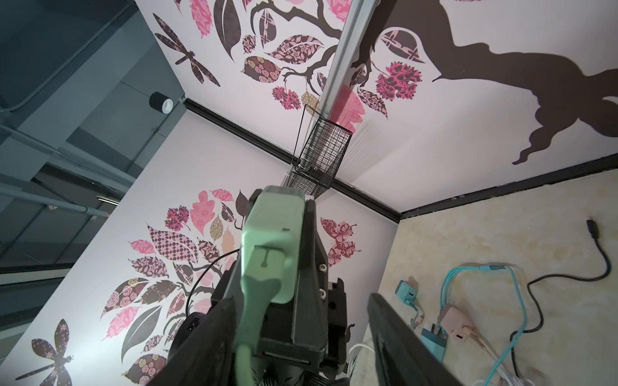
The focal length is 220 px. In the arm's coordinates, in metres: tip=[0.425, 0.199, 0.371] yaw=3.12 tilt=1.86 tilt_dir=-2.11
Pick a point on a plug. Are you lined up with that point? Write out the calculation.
Plug: pixel (274, 240)
Spot straight below the gripper: (297, 306)
Gap right in the picture ~ 0.018 m (measured parallel to the ground, though from here the point appears left of the landing spot)
Gap up in the picture ~ -0.005 m (measured parallel to the ground, though from here the point appears above the landing spot)
Picture right, in the arm's axes = (cos(yaw), sin(yaw)) = (cos(3.12), sin(3.12)) = (-1.000, 0.022)
Picture up, in the arm's axes = (-sin(yaw), cos(yaw)) = (-0.022, -1.000)
Move = gap right * picture right + gap up * picture up = 0.018 * (-1.000, 0.022) + (-0.005) * (-0.022, -1.000) = (-0.018, 0.005) m
New position = tip + move = (0.425, 0.199) + (-0.018, 0.005) = (0.407, 0.204) m
Distance to move = sqrt((-0.018)**2 + 0.005**2) = 0.019 m
Lined up (within 0.02 m)? 0.019 < 0.02, so yes
